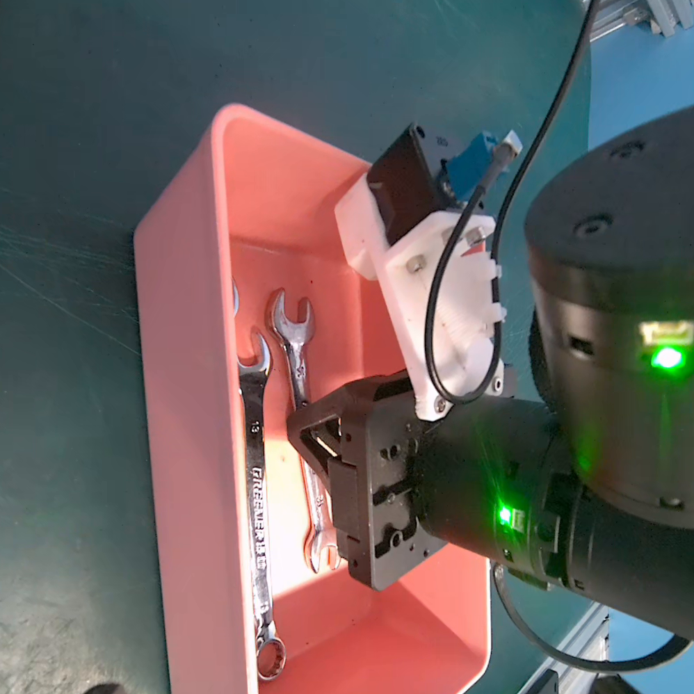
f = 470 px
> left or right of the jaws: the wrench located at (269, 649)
Left
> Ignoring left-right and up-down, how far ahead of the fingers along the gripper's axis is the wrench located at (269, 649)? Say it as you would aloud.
Ten centimetres
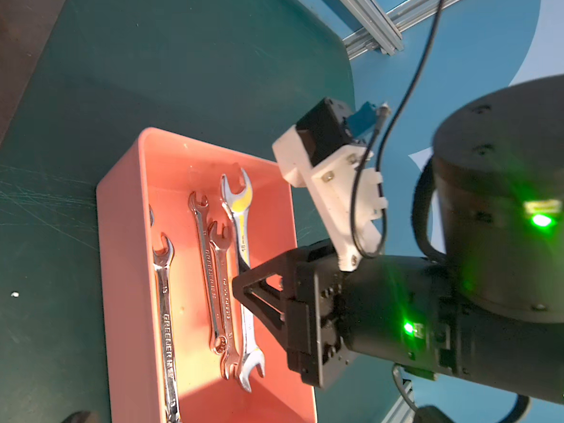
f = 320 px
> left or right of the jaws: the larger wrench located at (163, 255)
Left
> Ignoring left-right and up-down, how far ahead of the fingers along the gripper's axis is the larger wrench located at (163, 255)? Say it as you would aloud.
Seventeen centimetres
